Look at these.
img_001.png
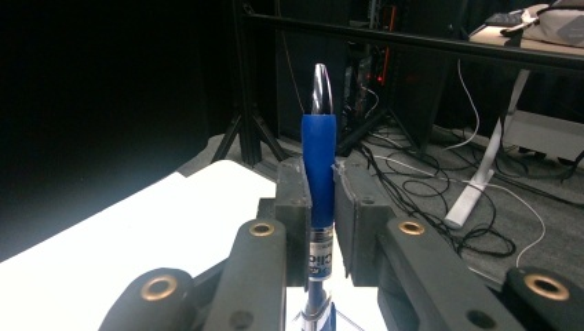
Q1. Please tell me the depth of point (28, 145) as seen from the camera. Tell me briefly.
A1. Depth: 33.3 in.

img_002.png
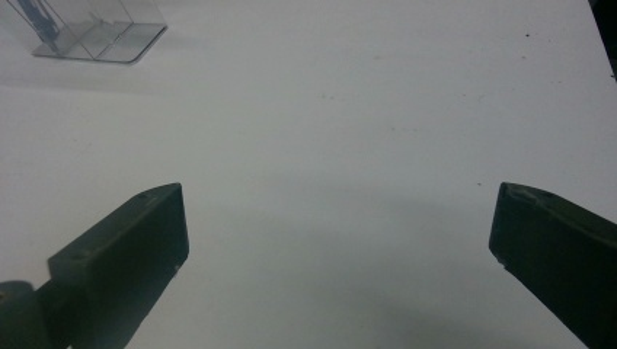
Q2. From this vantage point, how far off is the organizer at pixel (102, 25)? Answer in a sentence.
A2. The camera is 10.3 in from the organizer at pixel (102, 25).

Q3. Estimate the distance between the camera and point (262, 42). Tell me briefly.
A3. Somewhere near 10.1 in.

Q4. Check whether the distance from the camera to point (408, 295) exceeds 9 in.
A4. Nope

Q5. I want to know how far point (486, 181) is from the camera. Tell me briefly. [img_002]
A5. About 6.3 in.

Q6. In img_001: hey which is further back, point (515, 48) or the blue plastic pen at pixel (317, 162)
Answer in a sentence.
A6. Point (515, 48) is more distant.

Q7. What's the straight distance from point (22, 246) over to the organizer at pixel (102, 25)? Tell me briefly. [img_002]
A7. Looks like 7.4 in.

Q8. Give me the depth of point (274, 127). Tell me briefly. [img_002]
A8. Somewhere near 7.9 in.

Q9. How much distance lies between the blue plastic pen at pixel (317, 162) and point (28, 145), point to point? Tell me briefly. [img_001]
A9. Roughly 41.8 in in a straight line.

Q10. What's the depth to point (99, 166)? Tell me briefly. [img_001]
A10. Around 41.0 in.

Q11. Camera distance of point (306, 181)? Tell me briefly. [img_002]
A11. Roughly 6.9 in.

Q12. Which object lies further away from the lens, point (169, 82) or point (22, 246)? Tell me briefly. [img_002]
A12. point (169, 82)

